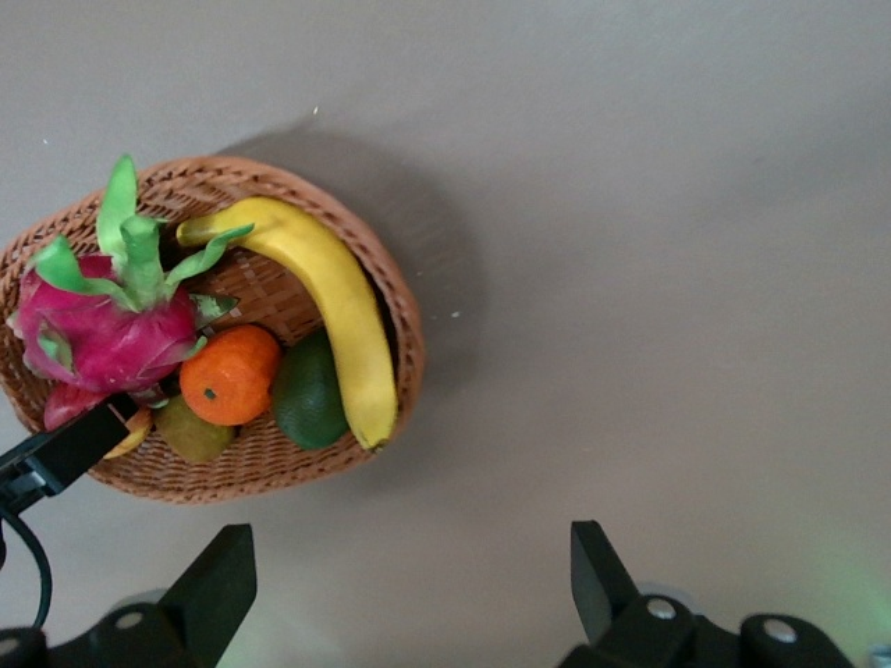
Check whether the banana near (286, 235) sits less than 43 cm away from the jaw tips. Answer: Yes.
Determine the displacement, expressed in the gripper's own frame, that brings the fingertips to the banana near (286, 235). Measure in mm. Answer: Go 89 mm left, 102 mm up and 186 mm forward.
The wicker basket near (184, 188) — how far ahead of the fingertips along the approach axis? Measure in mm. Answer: 180 mm or so.
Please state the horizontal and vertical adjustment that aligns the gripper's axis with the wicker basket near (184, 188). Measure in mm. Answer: Shift 149 mm left and 130 mm up.
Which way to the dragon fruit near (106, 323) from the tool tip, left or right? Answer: Left for the dragon fruit near (106, 323).
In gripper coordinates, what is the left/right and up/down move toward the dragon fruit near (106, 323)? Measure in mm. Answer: You'd move 200 mm left and 48 mm up.
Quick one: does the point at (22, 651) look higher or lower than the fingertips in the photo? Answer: In the photo, the point at (22, 651) appears lower than the fingertips.
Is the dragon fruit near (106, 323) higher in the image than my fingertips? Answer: Yes.
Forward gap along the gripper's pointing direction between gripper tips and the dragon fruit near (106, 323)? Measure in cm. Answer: 17.6 cm in the pointing direction.
